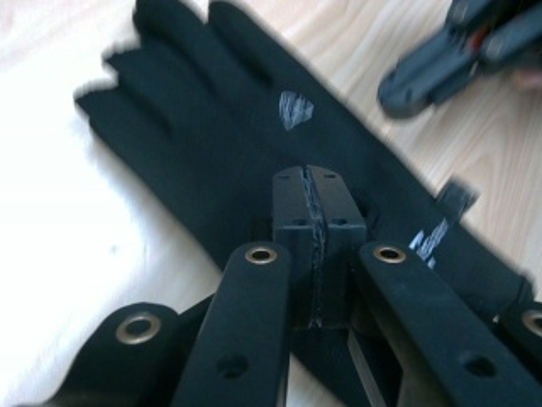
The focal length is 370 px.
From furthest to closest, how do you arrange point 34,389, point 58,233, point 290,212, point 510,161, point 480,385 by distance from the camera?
point 510,161 → point 58,233 → point 34,389 → point 290,212 → point 480,385

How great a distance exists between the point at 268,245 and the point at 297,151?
0.098 meters

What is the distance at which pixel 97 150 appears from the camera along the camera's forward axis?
6.27 inches

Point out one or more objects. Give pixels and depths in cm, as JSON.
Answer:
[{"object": "gloves", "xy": [258, 143], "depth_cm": 16.6}]

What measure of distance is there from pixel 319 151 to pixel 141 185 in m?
0.082

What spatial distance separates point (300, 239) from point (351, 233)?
0.012 metres

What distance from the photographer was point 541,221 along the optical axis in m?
0.199

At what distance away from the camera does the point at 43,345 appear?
4.87 inches

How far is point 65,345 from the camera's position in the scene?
12.5cm

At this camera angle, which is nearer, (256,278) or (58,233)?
(256,278)

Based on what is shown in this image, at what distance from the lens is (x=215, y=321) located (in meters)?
0.059

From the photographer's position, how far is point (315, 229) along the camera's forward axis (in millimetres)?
86

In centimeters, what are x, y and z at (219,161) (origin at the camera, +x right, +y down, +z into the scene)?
(-2.1, -1.7, 15.2)

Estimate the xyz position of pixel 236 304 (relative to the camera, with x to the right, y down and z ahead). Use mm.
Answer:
(-6, 17, 63)

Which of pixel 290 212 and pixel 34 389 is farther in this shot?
pixel 34 389

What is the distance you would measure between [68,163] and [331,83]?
141 mm

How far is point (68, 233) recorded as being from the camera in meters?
0.141

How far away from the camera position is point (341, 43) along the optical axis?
22.9 cm
